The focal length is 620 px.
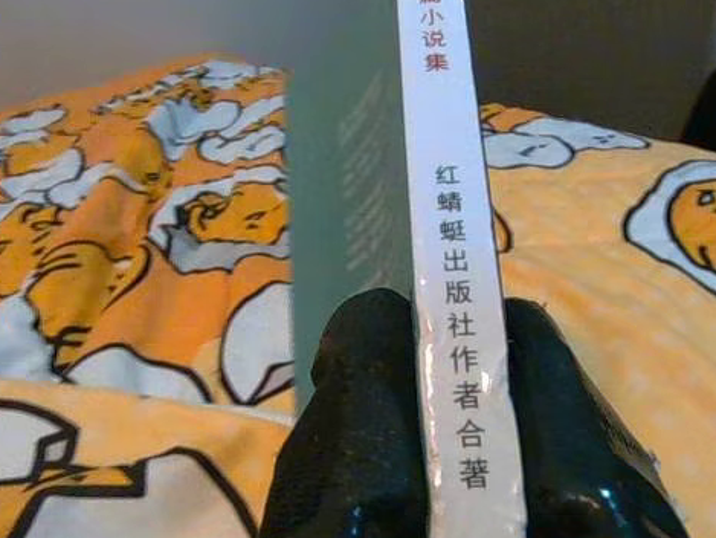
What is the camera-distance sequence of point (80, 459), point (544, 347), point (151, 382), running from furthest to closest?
point (151, 382), point (80, 459), point (544, 347)

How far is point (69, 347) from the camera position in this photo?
16.80 inches

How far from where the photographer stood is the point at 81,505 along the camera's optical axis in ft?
0.880

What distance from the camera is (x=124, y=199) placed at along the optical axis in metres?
0.617

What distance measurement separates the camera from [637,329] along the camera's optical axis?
36.4cm

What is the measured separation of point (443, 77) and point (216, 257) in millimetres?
446

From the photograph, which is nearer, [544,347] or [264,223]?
[544,347]

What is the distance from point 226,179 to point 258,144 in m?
0.087

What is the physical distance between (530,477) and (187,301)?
1.389 feet

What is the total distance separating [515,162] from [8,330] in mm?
432

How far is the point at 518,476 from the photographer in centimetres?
6.0

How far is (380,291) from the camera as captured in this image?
0.084 metres

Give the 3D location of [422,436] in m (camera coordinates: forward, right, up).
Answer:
(0.064, 0.007, -0.017)

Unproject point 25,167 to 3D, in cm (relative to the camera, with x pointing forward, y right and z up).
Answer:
(77.9, -40.2, 12.2)

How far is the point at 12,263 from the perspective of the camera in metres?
0.564

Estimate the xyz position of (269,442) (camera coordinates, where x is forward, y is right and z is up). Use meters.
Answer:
(0.301, -0.042, -0.084)

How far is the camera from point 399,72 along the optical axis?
87mm

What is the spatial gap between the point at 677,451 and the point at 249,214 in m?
0.401

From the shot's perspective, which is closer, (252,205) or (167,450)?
(167,450)

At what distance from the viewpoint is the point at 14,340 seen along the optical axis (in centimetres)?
42.6

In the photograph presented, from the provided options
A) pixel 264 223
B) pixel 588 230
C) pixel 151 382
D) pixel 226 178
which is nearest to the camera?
pixel 151 382

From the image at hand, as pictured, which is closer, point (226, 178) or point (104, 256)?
point (104, 256)

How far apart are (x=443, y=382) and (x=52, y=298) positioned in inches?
18.00
